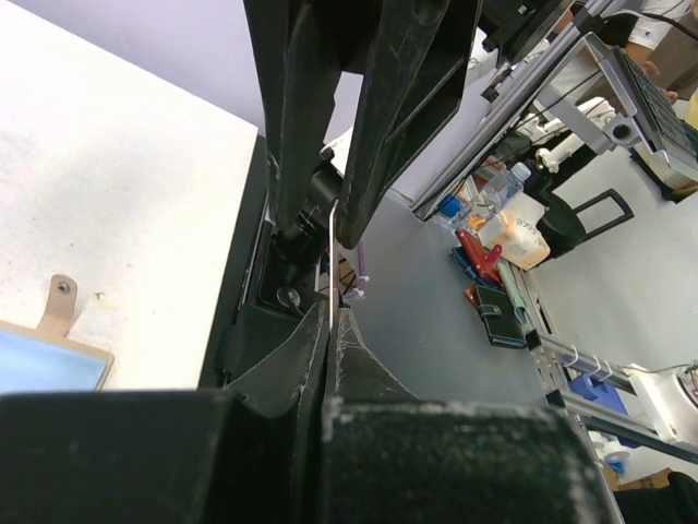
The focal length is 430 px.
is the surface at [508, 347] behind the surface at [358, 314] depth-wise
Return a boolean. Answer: true
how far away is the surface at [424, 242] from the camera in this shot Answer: 78.4 cm
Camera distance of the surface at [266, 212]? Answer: 59.5 cm
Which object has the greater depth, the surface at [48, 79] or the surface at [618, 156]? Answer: the surface at [618, 156]
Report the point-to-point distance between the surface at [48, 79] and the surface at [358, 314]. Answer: 48.7 cm
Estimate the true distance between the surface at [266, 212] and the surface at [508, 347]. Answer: 44.2 cm
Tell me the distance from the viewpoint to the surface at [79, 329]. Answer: 36.2 cm
